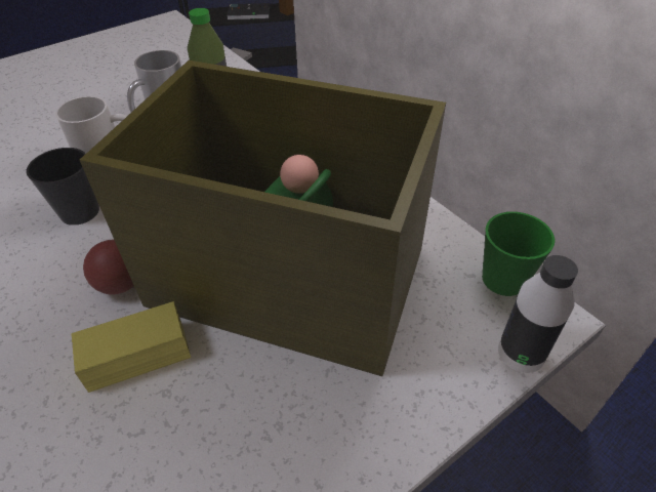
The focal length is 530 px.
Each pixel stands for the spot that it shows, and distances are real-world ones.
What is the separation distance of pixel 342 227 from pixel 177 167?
0.282 metres

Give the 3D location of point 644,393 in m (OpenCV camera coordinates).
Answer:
(0.801, 0.373, 1.337)

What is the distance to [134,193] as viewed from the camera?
489 millimetres

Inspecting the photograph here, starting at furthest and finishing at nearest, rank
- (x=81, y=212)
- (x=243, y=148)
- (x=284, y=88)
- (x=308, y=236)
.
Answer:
(x=81, y=212) > (x=243, y=148) > (x=284, y=88) > (x=308, y=236)

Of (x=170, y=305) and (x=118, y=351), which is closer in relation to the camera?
(x=118, y=351)

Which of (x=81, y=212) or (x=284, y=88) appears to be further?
(x=81, y=212)

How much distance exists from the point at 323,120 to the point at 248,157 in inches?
5.00

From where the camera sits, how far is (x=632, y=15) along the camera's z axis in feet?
2.499

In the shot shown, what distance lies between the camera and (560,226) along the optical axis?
1.041 m

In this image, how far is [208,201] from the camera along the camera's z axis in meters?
0.463

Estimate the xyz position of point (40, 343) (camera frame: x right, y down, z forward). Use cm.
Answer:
(-33.0, 11.2, 60.5)

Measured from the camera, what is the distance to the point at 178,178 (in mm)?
461

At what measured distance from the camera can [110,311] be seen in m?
0.637

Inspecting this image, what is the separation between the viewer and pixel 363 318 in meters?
0.507

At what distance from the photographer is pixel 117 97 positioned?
977 millimetres

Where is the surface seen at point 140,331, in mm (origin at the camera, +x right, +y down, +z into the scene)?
(-200, 92, 564)

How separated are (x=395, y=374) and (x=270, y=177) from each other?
295mm

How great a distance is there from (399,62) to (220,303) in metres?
0.844

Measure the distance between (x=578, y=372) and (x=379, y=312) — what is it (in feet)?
2.925

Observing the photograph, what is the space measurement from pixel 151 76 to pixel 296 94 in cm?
35.4

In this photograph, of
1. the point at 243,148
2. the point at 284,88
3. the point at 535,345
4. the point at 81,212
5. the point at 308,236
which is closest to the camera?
the point at 308,236

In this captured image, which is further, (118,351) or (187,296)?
(187,296)

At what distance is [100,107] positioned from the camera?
783 millimetres
